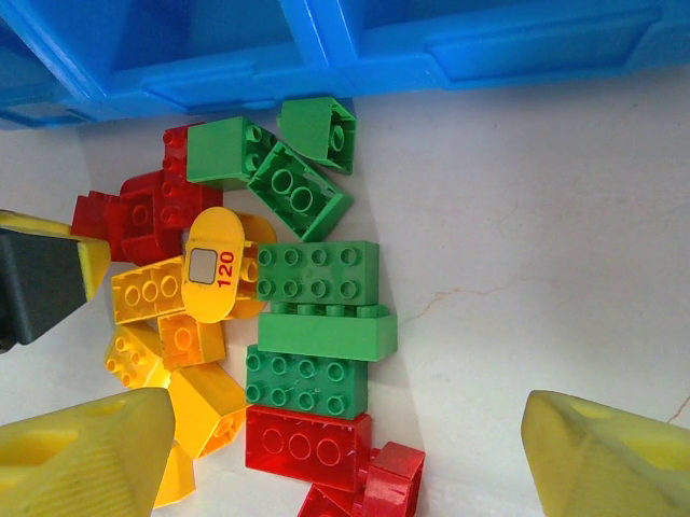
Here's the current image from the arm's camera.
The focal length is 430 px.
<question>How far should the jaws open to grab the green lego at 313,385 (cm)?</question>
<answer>2.8 centimeters</answer>
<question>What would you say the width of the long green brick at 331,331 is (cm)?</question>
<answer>2.4 centimeters</answer>
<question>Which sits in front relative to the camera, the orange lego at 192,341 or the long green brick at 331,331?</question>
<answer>The long green brick</answer>
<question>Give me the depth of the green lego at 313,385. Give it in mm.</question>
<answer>213 millimeters</answer>
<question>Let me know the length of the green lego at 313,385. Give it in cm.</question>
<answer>6.6 centimeters</answer>
